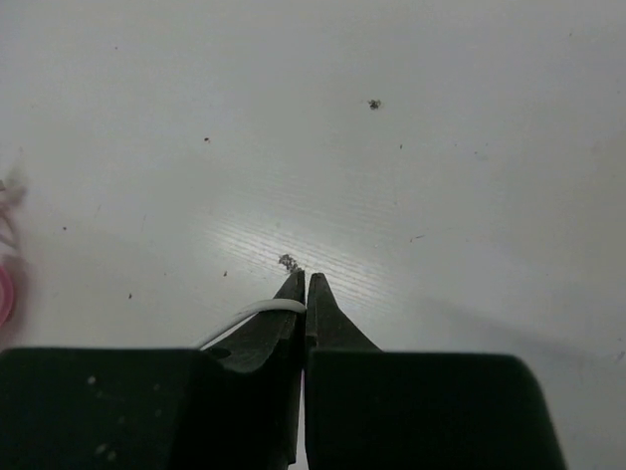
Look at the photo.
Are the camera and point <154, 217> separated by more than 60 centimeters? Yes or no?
No.
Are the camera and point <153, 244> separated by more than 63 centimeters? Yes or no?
No.
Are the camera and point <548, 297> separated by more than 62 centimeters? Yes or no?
No.
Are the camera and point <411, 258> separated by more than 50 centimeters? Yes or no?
No.
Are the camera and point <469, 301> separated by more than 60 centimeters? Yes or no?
No.
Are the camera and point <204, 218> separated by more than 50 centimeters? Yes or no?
No.
